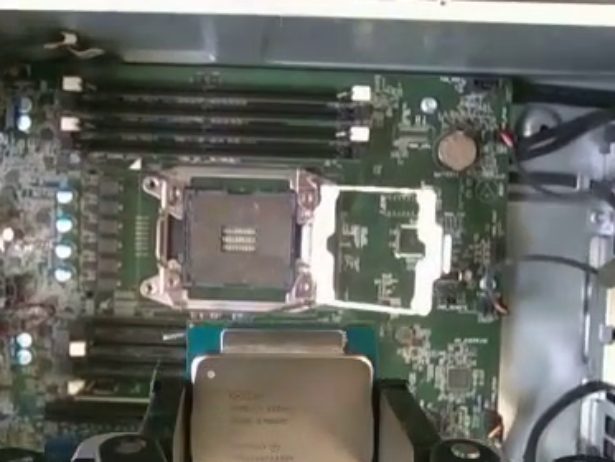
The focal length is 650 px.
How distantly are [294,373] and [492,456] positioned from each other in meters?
0.054

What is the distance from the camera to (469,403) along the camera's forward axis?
0.373 meters

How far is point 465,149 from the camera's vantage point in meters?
0.355

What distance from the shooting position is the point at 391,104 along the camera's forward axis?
13.92 inches

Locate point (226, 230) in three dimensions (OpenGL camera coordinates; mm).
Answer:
(-44, 1, -346)

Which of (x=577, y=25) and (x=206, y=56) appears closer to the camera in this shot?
(x=577, y=25)

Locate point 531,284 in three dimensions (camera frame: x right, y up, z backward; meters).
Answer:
(0.125, -0.030, -0.385)

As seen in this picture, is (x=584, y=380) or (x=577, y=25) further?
(x=584, y=380)

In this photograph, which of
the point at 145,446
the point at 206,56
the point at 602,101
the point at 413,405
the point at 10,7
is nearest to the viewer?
the point at 145,446

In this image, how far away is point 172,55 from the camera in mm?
325

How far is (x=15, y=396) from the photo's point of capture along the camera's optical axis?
0.342 m

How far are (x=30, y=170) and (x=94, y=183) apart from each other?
1.39 inches

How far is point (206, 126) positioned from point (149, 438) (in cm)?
24.6

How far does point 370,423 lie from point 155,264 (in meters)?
0.211

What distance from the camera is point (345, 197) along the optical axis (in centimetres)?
35.4

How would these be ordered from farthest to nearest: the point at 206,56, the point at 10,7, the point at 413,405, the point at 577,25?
1. the point at 206,56
2. the point at 577,25
3. the point at 10,7
4. the point at 413,405

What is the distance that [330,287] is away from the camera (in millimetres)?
346

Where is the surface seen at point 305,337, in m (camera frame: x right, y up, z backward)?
(-0.001, -0.026, -0.161)

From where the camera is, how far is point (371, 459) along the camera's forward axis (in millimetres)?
159

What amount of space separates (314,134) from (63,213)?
0.140 metres

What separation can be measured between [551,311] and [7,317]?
30.2 cm

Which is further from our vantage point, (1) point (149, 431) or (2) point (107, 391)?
(2) point (107, 391)

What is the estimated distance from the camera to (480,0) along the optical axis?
203mm
